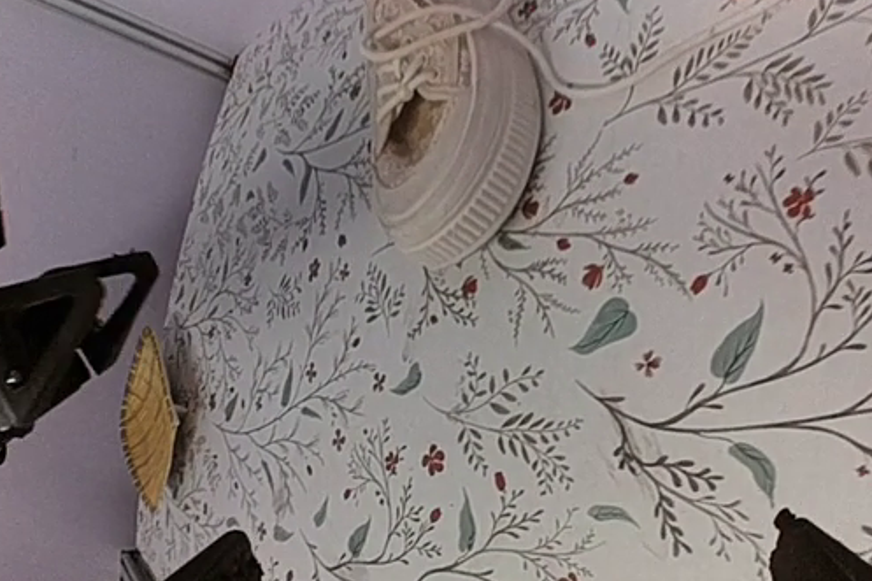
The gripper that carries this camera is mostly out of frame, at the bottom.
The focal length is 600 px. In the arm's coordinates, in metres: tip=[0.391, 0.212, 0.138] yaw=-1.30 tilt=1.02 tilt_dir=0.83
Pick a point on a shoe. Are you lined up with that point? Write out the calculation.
Shoe: pixel (457, 107)
Where the gripper would land if it went straight down: (768, 504)
Error right in the image: about -0.107 m
Error up in the image: about 0.187 m
Image right, in the arm's axes = (cos(yaw), sin(yaw)) = (cos(-1.30), sin(-1.30)) = (0.267, -0.964)
Image up, in the arm's axes = (-sin(yaw), cos(yaw)) = (0.964, 0.267)
Move = error right * image right + error up * image up = -0.107 * (0.267, -0.964) + 0.187 * (0.964, 0.267) = (0.152, 0.153) m
Target = tip + move = (0.391, 0.212) + (0.152, 0.153) = (0.543, 0.365) m
Length of the move = sqrt(0.152^2 + 0.153^2) = 0.216 m
Lined up (within 0.02 m)? 0.216 >= 0.02, so no
